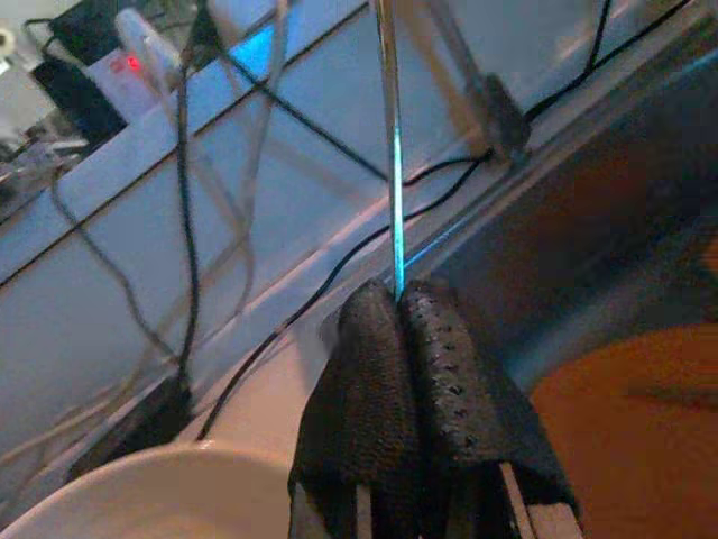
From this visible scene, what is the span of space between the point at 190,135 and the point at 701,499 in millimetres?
461

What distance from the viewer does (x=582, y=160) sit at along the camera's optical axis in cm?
41.9

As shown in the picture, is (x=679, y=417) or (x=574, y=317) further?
(x=574, y=317)

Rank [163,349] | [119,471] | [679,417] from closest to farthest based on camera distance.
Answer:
[119,471]
[679,417]
[163,349]

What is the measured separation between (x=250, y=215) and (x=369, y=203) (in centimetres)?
12.0

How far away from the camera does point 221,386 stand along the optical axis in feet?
1.46

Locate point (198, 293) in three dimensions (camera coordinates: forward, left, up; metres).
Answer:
(0.431, 0.154, -0.020)

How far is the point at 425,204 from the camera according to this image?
47.3 cm

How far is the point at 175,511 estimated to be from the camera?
0.684 feet

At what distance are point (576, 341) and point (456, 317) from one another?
0.41 meters

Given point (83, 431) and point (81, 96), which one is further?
point (83, 431)

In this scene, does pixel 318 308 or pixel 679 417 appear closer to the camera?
pixel 679 417

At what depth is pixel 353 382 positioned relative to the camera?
6.5 centimetres

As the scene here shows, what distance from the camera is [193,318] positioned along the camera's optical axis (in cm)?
42.4

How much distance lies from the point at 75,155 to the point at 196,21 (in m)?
0.15

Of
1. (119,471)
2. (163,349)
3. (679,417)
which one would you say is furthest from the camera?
(163,349)

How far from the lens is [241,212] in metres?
0.43

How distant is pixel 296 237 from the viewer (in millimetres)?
459

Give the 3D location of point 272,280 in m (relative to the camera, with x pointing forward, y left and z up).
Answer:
(0.466, 0.090, -0.008)

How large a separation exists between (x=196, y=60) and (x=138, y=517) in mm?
331

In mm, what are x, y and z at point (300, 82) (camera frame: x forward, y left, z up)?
(403, 54, 167)

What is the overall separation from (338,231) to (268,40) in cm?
18.5

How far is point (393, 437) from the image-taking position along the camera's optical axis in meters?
0.06
